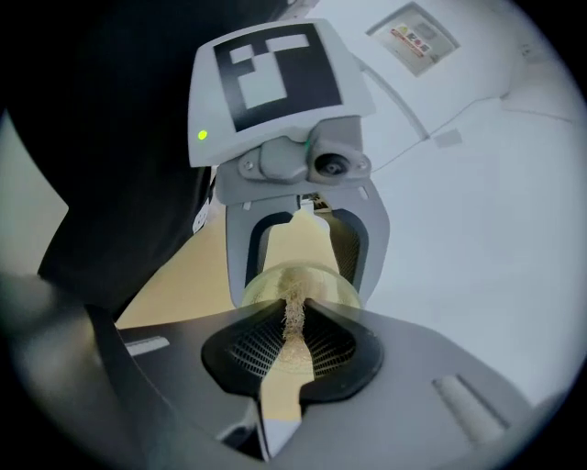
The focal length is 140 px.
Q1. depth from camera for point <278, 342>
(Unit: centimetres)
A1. 7.2 centimetres

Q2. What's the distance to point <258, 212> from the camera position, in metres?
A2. 0.104 metres

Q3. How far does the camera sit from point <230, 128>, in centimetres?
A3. 6.2 centimetres

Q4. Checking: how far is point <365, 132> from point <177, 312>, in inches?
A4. 52.6 inches

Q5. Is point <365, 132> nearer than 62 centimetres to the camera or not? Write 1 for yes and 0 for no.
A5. 0

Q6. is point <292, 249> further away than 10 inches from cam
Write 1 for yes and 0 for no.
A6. 1

